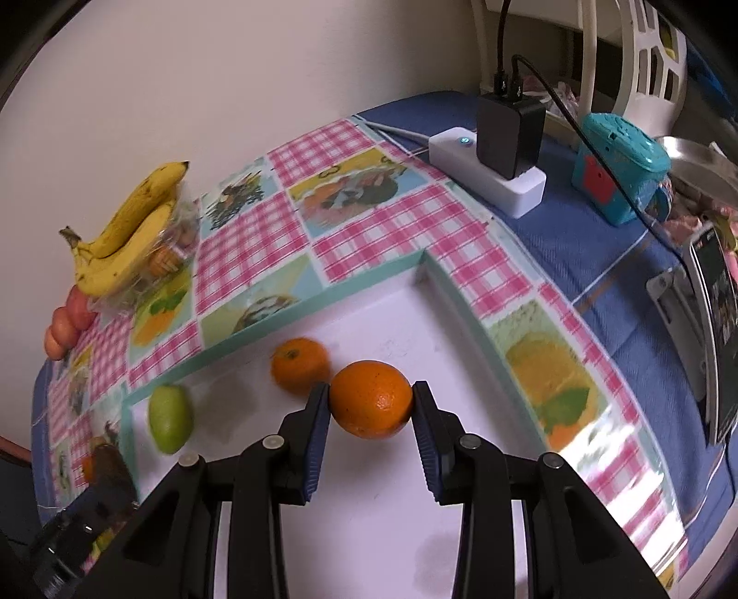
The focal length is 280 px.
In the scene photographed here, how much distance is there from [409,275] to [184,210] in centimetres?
26.8

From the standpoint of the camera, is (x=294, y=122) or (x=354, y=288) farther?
(x=294, y=122)

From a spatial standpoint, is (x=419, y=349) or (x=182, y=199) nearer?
(x=419, y=349)

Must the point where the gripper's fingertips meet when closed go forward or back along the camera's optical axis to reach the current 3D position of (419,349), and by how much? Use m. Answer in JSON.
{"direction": "forward", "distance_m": 0.041}

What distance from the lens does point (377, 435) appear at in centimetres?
10.5

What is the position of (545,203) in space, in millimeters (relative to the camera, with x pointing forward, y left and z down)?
(200, -158, -100)

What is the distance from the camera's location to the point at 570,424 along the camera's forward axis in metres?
0.127

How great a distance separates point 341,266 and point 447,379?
11.2 cm

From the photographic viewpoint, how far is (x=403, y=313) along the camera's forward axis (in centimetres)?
18.4

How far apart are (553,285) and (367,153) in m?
0.243

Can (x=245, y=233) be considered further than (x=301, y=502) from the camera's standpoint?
Yes

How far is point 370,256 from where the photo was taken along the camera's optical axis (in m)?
0.206

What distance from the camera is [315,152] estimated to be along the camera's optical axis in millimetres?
313

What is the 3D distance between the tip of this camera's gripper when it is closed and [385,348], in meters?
0.050

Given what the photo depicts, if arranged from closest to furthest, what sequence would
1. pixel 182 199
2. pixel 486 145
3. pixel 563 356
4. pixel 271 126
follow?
pixel 563 356 → pixel 486 145 → pixel 182 199 → pixel 271 126

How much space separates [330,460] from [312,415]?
0.083m

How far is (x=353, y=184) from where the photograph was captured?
0.256m

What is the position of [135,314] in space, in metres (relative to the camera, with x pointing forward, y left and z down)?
(0.266, 0.290, -0.002)

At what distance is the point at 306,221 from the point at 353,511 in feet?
0.749

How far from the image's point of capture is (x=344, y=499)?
138 millimetres

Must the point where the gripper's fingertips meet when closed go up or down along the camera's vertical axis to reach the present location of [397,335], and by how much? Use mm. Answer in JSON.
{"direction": "up", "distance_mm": 25}

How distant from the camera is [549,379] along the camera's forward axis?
14.4 cm

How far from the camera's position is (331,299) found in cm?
17.7

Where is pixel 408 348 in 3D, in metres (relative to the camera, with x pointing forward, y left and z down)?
(0.172, -0.025, 0.020)

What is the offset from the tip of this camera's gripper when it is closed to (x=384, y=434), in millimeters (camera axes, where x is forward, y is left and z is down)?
(-24, -6, 10)

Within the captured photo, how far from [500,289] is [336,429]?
0.140 m

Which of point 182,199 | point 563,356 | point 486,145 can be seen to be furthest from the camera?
point 182,199
